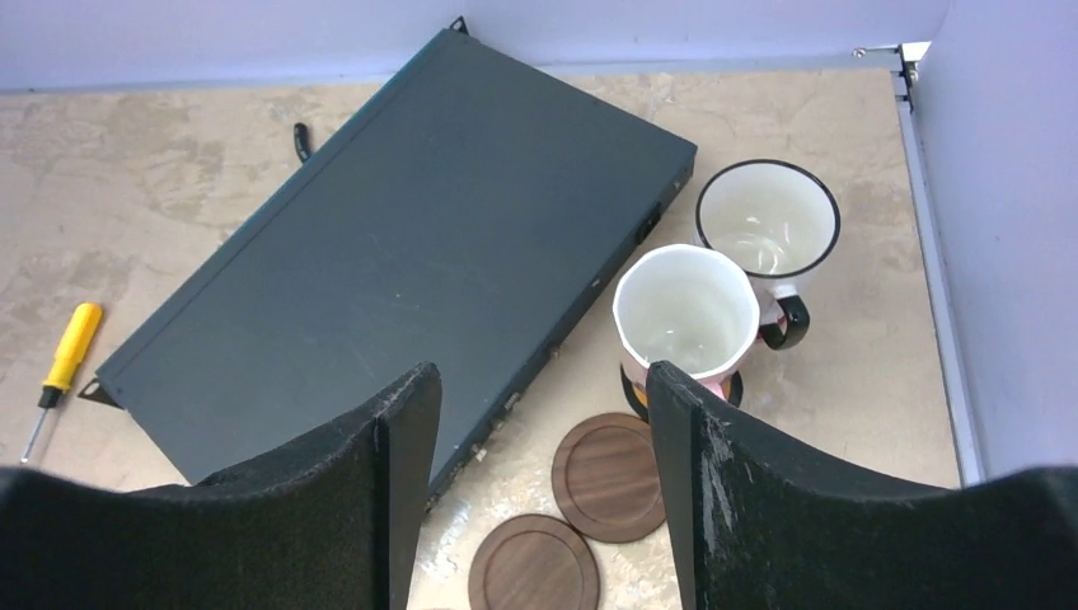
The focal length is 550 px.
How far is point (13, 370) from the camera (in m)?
0.511
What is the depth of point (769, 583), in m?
0.068
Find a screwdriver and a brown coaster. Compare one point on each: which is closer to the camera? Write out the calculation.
Screwdriver: pixel (80, 331), depth ≈ 50.0 cm
Brown coaster: pixel (533, 572), depth ≈ 37.6 cm
Depths: 37.6 < 50.0
Answer: brown coaster
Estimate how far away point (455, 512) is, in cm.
40.3
